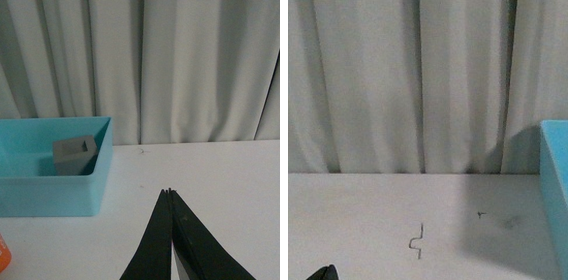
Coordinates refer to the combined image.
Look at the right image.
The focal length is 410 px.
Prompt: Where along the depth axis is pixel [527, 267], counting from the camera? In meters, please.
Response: 0.457m

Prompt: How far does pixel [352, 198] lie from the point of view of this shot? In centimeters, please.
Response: 60.0cm

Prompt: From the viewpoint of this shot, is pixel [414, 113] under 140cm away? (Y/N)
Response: Y

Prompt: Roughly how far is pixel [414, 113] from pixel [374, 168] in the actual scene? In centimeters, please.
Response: 11.5cm

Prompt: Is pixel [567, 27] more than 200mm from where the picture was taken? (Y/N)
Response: Y

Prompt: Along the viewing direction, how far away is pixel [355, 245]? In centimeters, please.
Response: 50.9cm

